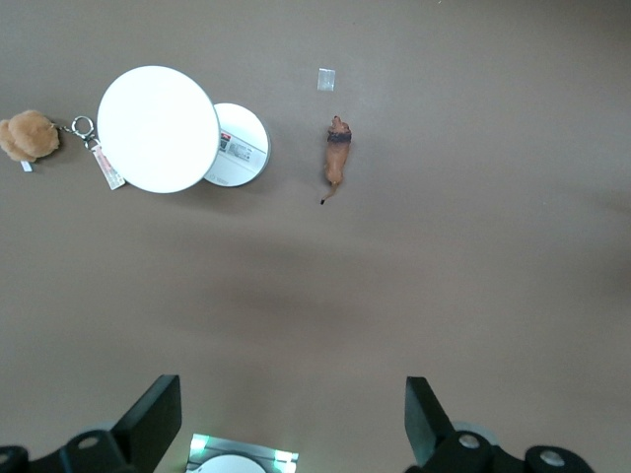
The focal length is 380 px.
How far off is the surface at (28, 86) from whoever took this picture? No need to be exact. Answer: Close to 0.55 metres.
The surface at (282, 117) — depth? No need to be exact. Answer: Roughly 0.57 metres from the viewpoint.
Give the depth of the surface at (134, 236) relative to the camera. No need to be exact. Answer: Maybe 0.61 metres.
